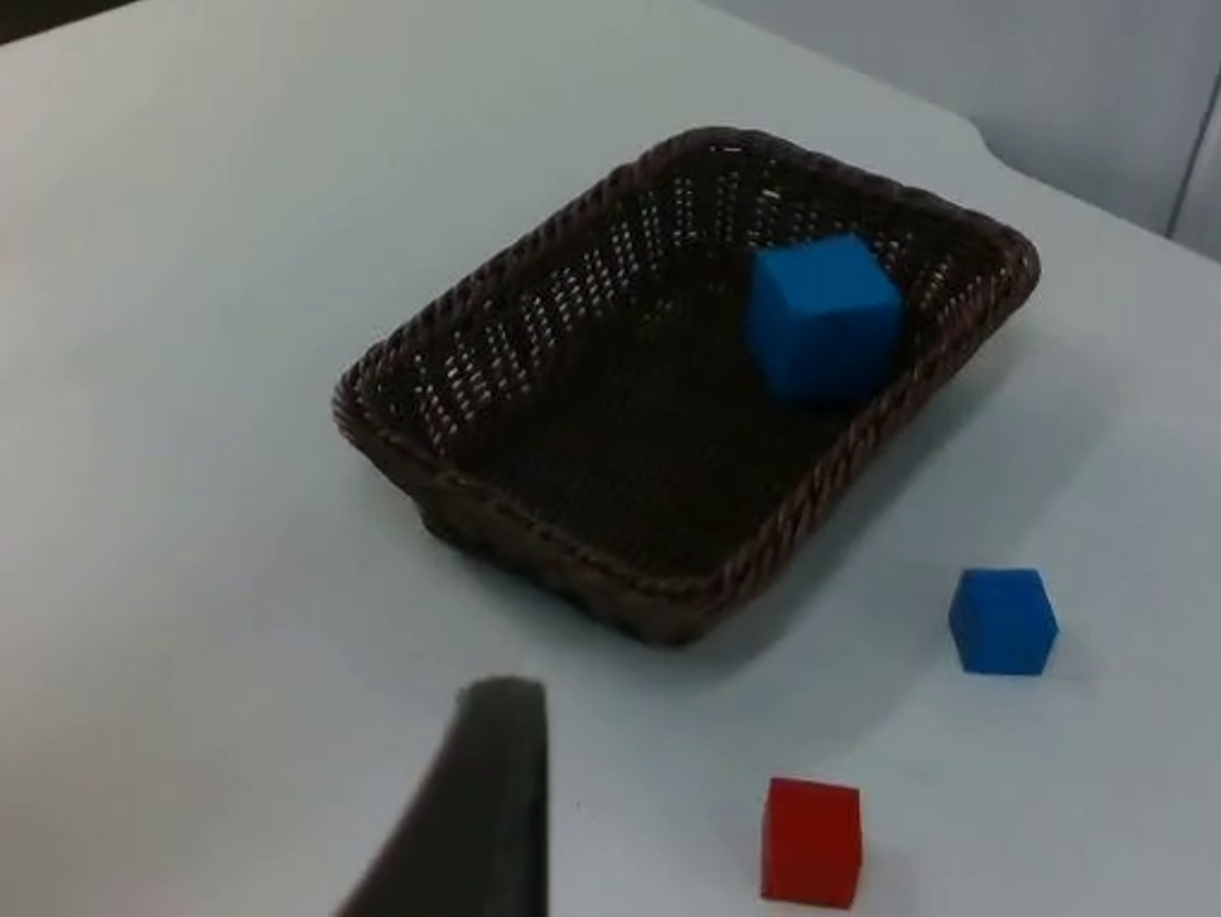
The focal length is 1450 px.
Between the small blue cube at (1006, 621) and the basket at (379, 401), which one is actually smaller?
The small blue cube.
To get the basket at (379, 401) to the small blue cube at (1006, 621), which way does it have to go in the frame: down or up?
Down.
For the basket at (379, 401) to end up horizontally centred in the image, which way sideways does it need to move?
Right.
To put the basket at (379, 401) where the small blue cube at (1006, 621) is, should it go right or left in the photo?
Right.
